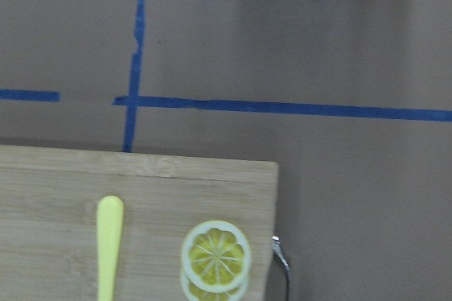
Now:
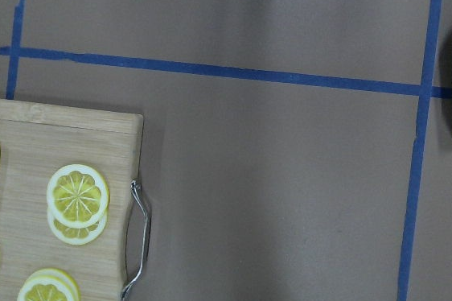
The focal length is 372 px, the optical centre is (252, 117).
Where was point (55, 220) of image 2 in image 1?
[190, 284]
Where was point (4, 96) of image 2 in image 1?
[122, 149]
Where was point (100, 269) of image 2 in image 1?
out of view
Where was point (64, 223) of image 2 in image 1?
[202, 287]
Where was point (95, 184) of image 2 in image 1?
[236, 242]
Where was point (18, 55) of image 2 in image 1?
[137, 105]
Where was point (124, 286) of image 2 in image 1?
out of view
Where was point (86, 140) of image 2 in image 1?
[221, 193]
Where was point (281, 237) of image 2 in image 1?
[438, 290]
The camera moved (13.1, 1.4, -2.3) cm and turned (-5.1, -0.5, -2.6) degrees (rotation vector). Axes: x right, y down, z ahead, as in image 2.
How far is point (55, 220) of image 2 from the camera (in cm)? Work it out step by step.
Same point in image 1: (190, 284)
Lens distortion: small
Corrected for the turn = (190, 284) rotated by (5.1, 0.5, 2.6) degrees = (189, 243)
Shift in x = 189 - 55 = 134 px
Pixels from centre = 189 - 252 = -63 px
Depth = (focal length * move right - pixels from centre * move ahead) / shift = (372 * 13.1 - (-63) * (-2.3)) / 134 = (4873.2 - 144.9) / 134 = 4728.3 / 134 = 35.3 cm
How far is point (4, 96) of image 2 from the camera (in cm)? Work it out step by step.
Same point in image 1: (122, 149)
Lens distortion: small
Corrected for the turn = (122, 149) rotated by (5.1, 0.5, 2.6) degrees = (125, 110)
Shift in x = 125 - 4 = 121 px
Pixels from centre = 125 - 252 = -127 px
Depth = (focal length * move right - pixels from centre * move ahead) / shift = (372 * 13.1 - (-127) * (-2.3)) / 121 = (4873.2 - 292.1) / 121 = 4581.1 / 121 = 37.9 cm
